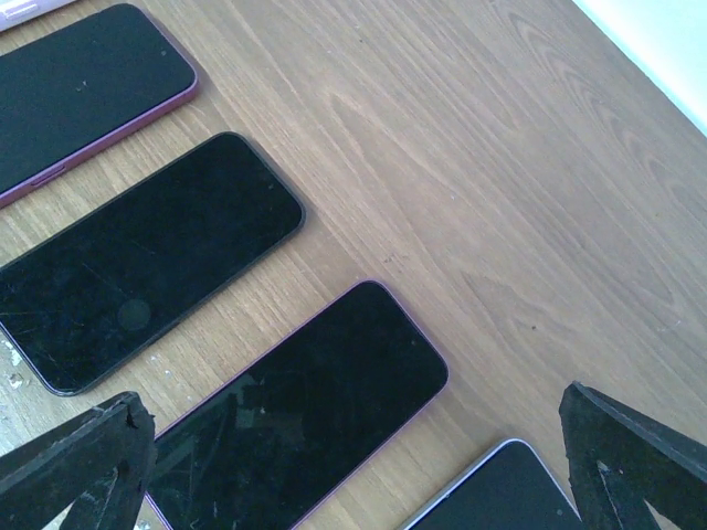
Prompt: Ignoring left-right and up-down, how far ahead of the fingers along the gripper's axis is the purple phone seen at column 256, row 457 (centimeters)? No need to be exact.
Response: about 7 cm

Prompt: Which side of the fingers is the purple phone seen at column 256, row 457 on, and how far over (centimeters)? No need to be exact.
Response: left by 5 cm

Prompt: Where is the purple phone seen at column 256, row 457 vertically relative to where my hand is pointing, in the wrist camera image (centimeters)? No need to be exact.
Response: down by 9 cm

